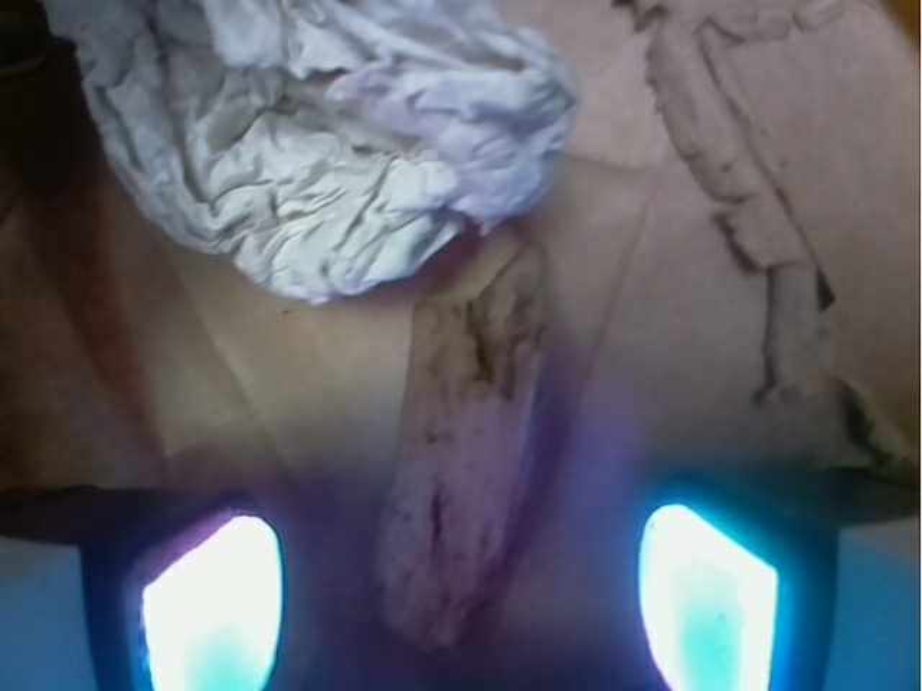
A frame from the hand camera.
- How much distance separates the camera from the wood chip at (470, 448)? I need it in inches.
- Close to 2.7 inches.
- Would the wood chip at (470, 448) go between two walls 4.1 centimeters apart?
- yes
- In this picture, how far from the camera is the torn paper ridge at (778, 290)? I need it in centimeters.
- Roughly 6.9 centimeters.
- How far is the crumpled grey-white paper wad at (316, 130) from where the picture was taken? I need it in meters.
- Estimated at 0.056 meters.
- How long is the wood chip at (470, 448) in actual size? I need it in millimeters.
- I'd guess 64 millimeters.
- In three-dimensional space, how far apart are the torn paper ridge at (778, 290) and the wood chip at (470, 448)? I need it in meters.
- I'd say 0.052 meters.
